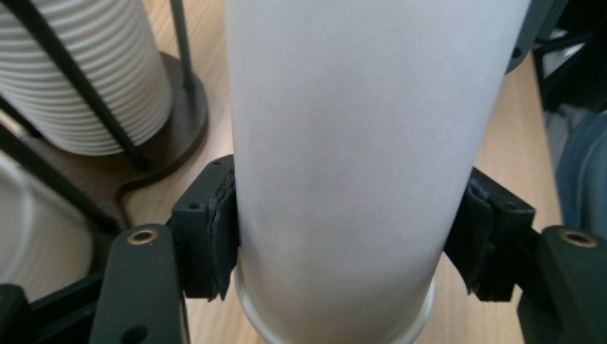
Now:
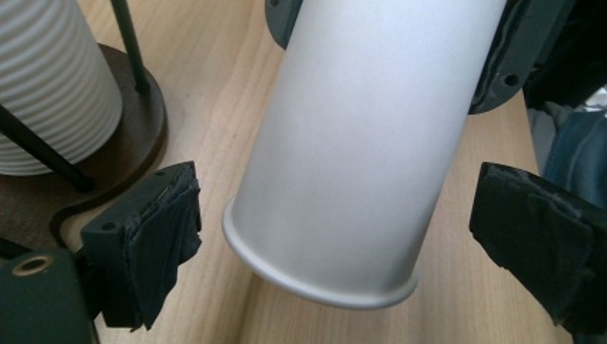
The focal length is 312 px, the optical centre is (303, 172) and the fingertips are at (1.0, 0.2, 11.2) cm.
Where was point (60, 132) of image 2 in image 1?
[129, 118]
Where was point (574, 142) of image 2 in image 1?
[587, 142]
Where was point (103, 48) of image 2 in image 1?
[162, 53]
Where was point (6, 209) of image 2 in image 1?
[81, 182]
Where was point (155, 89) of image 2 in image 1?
[199, 87]
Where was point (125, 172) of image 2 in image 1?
[174, 156]
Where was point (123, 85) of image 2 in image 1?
[174, 83]
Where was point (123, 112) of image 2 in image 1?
[173, 106]
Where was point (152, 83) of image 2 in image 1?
[197, 82]
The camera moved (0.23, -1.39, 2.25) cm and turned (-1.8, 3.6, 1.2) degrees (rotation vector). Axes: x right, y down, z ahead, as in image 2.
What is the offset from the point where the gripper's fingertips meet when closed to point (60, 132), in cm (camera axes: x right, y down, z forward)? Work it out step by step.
Same point in image 1: (129, 118)
Lens distortion: small
With the camera's turn undone = (129, 118) rotated by (1.8, -3.6, -1.2) degrees = (100, 110)
Disparity in x = 100 - 60 = 40 px
Pixels from centre = 100 - 303 = -203 px
Depth = (focal length * move right - pixels from centre * move ahead) / disparity = (312 * 0.23 - (-203) * 2.25) / 40 = (71.76 - (-456.75)) / 40 = 528.51 / 40 = 13.2 cm
Right of the camera = (x - centre x) * depth / focal length = (60 - 303) * 13.2 / 312 = -10.3 cm
Down from the camera = (y - centre y) * depth / focal length = (132 - 172) * 13.2 / 312 = -1.7 cm
Offset = (right, down, depth) - fingertips = (-10.3, -1.7, 13.2) - (1.0, 0.2, 11.2) = (-11.3, -1.9, 2.0) cm
Between the fingers? no
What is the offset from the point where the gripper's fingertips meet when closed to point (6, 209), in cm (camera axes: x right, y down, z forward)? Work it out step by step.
Same point in image 1: (81, 182)
Lens distortion: small
With the camera's turn undone = (81, 182) rotated by (1.8, -3.6, -1.2) degrees = (50, 178)
Disparity in x = 50 - 6 = 44 px
Pixels from centre = 50 - 303 = -253 px
Depth = (focal length * move right - pixels from centre * move ahead) / disparity = (312 * 0.23 - (-253) * 2.25) / 44 = (71.76 - (-569.25)) / 44 = 641.01 / 44 = 14.6 cm
Right of the camera: about -14.1 cm
Down from the camera: about 1.8 cm
Offset = (right, down, depth) - fingertips = (-14.1, 1.8, 14.6) - (1.0, 0.2, 11.2) = (-15.1, 1.6, 3.4) cm
Between the fingers? no
